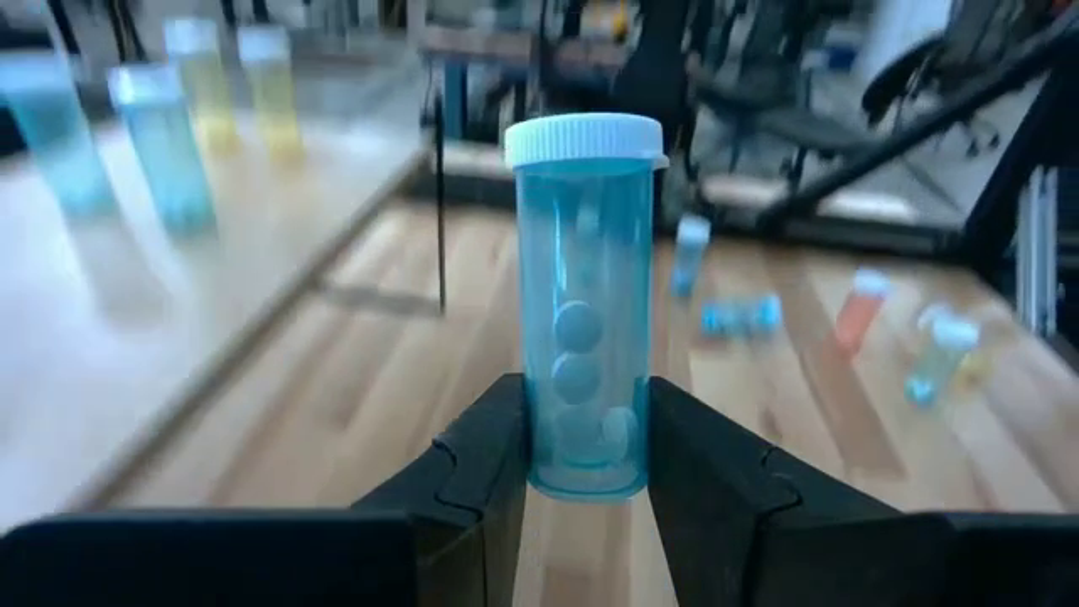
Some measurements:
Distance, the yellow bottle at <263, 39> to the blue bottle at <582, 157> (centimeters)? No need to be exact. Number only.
30

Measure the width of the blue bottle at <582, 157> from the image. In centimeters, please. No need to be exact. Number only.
2

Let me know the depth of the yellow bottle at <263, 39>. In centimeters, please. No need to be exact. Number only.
30

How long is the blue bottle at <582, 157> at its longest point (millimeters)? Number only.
63

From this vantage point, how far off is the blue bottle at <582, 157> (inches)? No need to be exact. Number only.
3

